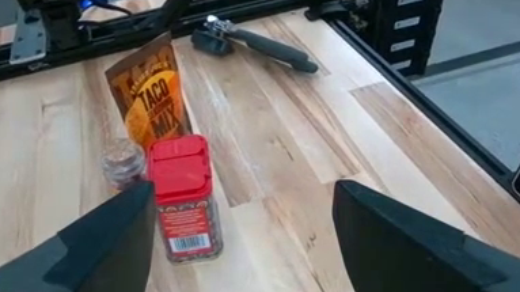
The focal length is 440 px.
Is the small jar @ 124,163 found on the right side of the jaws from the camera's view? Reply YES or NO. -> NO
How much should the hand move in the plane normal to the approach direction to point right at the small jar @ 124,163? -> You'd move 85mm left and 103mm down.
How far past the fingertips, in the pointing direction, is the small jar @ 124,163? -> Close to 248mm.
